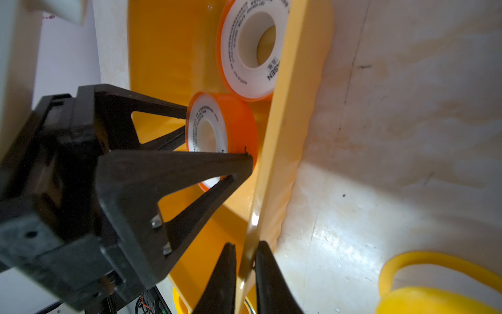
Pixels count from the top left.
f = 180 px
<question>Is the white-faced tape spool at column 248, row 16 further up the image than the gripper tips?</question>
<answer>yes</answer>
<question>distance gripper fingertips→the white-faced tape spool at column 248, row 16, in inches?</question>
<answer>5.7</answer>
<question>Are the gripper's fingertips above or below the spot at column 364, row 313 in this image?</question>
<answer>above</answer>
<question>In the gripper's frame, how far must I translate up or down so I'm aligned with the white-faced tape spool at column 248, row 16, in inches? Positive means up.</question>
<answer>4.4</answer>
